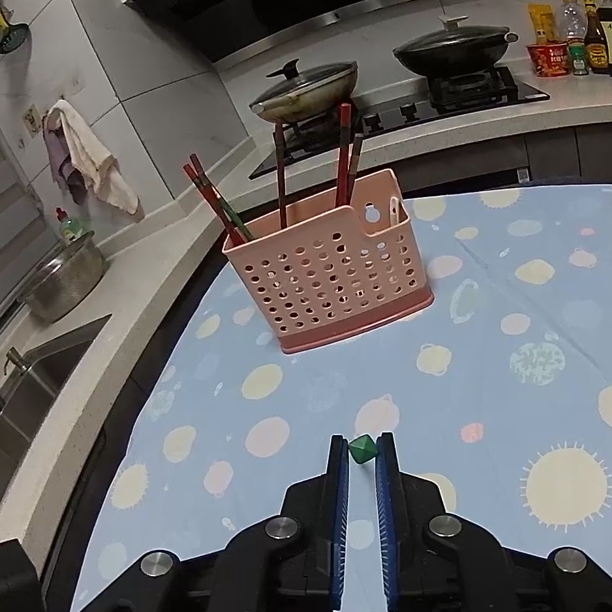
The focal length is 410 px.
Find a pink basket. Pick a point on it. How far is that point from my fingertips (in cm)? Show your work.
Where the fingertips would meet: at (365, 460), depth: about 12.9 cm
Pink basket: at (339, 274), depth: about 40.5 cm
Forward = object depth - fingertip depth = 40.5 - 12.9 = 27.6 cm
Right of the fingertips: about -2.4 cm
Down from the fingertips: about -11.2 cm
Distance = sqrt(forward^2 + right^2 + down^2) = sqrt(27.6^2 + (-2.4)^2 + (-11.2)^2) = 29.9 cm
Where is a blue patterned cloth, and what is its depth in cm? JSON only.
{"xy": [571, 395], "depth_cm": 30.2}
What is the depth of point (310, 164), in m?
0.83
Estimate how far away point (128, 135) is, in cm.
75.7
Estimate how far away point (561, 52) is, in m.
0.84
